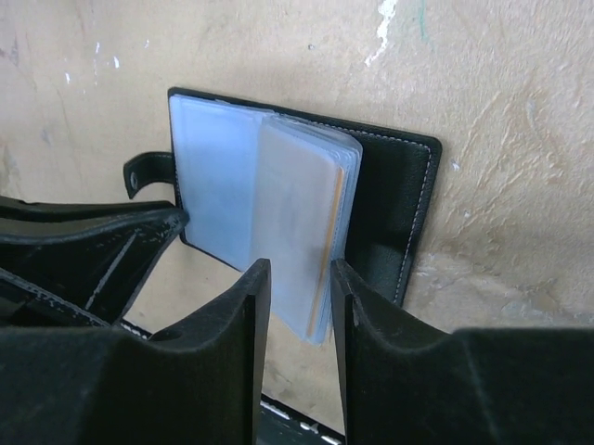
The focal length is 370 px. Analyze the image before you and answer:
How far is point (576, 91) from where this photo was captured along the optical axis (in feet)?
0.367

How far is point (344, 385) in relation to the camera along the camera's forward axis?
0.326ft

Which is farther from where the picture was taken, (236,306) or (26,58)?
(26,58)

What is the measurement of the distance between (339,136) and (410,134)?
1.13 inches

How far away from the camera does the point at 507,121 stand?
4.92 inches

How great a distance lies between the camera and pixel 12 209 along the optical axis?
0.178m

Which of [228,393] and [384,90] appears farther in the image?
[384,90]

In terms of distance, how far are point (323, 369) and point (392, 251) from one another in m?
0.100

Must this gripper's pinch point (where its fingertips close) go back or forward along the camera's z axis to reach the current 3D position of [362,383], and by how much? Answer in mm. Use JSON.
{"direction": "back", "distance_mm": 79}

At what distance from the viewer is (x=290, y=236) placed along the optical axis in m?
0.168

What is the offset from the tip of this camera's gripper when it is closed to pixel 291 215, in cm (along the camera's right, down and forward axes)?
(-0.4, -2.1, 1.4)

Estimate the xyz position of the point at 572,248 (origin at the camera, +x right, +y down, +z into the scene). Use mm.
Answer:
(94, 8, 126)

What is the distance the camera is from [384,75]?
0.472ft

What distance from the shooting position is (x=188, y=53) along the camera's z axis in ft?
0.653

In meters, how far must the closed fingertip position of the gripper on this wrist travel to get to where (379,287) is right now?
0.045

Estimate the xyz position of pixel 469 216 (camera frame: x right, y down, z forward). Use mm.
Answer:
(65, -4, 143)

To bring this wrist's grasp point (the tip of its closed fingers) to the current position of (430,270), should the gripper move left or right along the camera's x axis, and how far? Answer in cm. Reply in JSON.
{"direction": "right", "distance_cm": 5.7}

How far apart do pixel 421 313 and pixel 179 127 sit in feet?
0.527

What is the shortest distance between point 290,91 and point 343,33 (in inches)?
1.40

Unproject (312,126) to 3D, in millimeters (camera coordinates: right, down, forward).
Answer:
(4, -46, 165)

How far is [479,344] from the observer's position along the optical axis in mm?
33

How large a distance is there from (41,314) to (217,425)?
0.151m

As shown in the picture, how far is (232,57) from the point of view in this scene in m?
0.183

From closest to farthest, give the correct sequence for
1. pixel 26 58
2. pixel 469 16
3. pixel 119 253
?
pixel 469 16 < pixel 119 253 < pixel 26 58

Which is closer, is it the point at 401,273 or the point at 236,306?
the point at 236,306

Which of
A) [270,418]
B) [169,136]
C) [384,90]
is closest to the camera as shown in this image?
[384,90]

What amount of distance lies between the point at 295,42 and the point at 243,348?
0.136 metres
